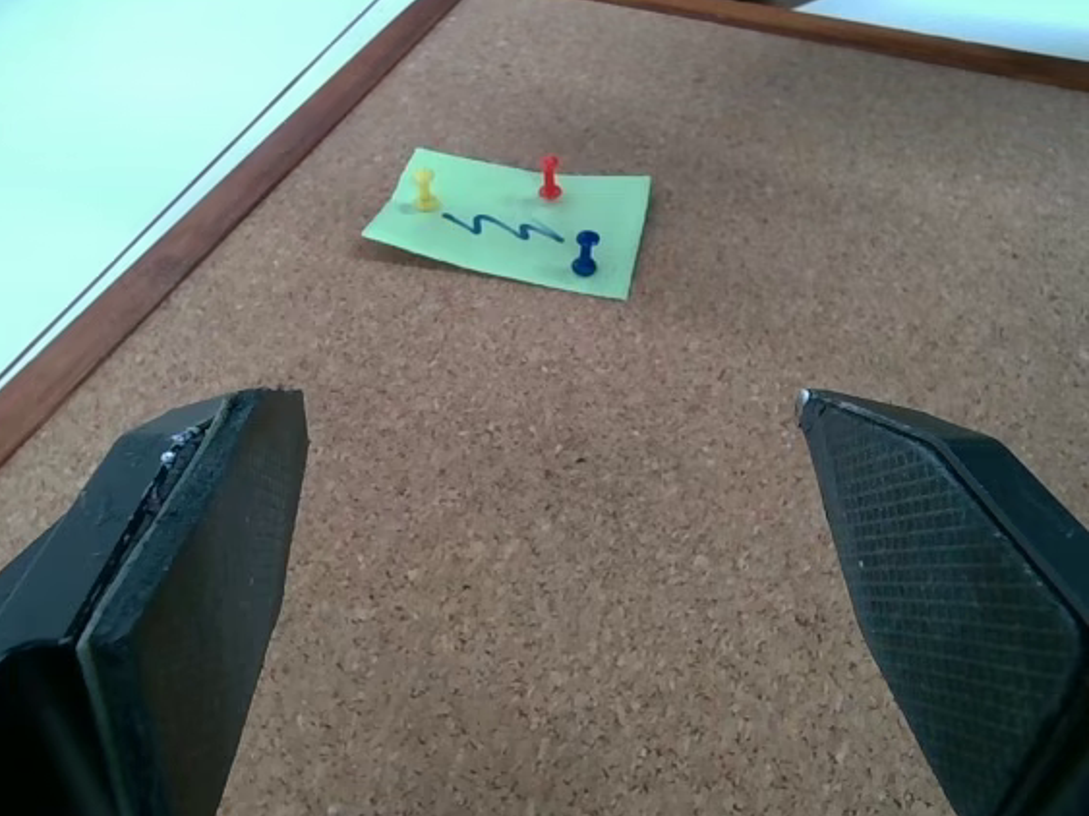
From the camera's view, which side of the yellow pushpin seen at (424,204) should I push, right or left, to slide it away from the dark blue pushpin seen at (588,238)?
right
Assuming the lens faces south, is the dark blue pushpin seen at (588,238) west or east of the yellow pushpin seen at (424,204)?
west
